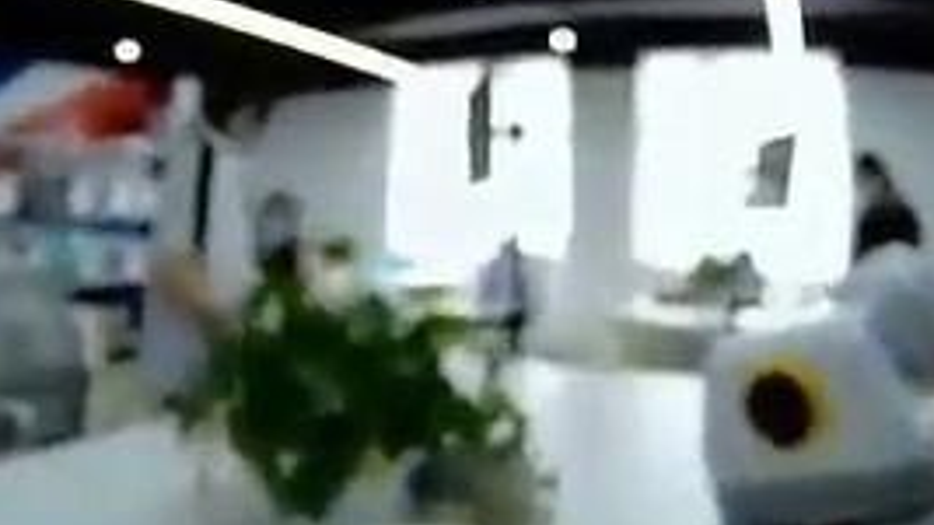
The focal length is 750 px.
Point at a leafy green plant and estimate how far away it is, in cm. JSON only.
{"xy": [330, 390], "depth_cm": 74.6}
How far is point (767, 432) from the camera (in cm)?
20.3
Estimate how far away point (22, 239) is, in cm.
378.8
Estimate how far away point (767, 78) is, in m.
4.90
